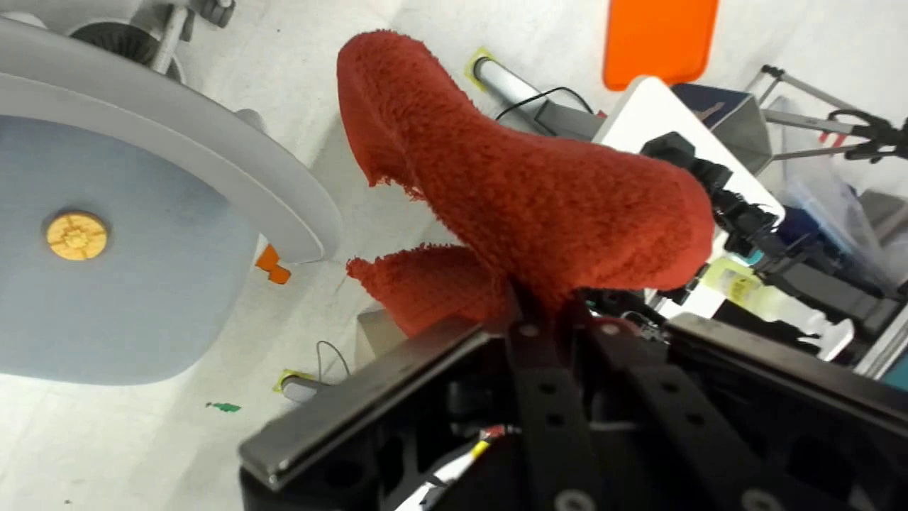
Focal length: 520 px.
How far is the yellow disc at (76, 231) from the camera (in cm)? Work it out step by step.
True size ~ 7.6 cm
Edges: (75, 260), (78, 210)
Size in the image = sqrt((78 - 75)**2 + (260 - 210)**2) = 50 px
Distance from the camera = focal length * true size / size in the image = 520 * 7.6 / 50 = 79.0 cm
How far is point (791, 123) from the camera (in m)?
1.48
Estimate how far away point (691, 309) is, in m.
1.12
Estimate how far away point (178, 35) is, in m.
1.03
